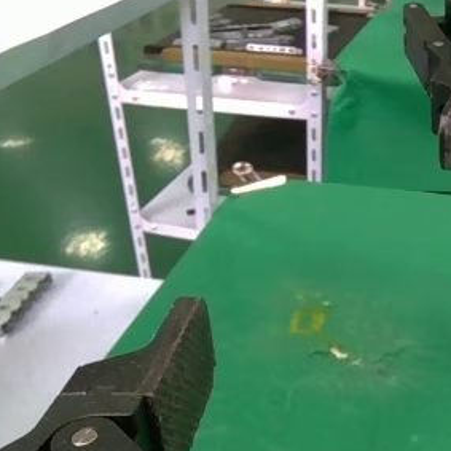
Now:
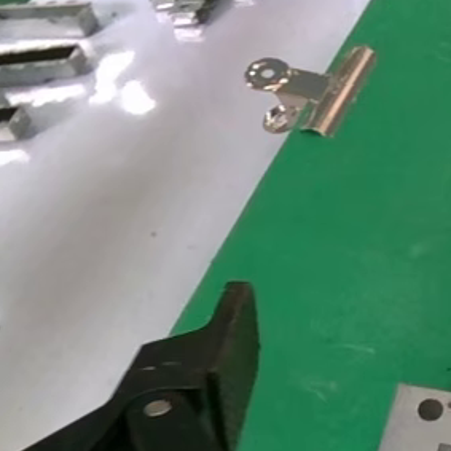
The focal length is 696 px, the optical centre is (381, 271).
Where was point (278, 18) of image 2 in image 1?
[20, 366]
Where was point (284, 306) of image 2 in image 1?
out of view
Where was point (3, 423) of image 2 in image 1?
out of view
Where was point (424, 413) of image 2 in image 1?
out of view
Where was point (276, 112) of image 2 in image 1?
out of view
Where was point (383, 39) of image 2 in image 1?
out of view
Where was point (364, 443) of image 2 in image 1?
out of view
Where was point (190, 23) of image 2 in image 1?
out of view
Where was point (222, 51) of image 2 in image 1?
out of view
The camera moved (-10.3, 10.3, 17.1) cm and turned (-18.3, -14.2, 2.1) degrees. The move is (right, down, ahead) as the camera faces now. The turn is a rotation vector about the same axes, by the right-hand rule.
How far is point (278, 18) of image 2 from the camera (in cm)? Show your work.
Match in image 1: (20, 366)
Lens distortion: small
Corrected for the turn = (20, 366) rotated by (18.3, 14.2, -2.1) degrees = (217, 151)
Parallax in y = 151 − 18 = 133 px
Pixels from centre = 151 − 271 = -120 px
Depth = (focal length × move down − pixels from centre × move ahead) / parallax = (696 × 10.3 − (-120) × 17.1) / 133 = (7168.8 − (-2052)) / 133 = 9220.8 / 133 = 69.3 cm
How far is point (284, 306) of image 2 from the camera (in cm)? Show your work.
Match in image 1: out of view, so can't triangulate
Depth ≈ 29.5 cm
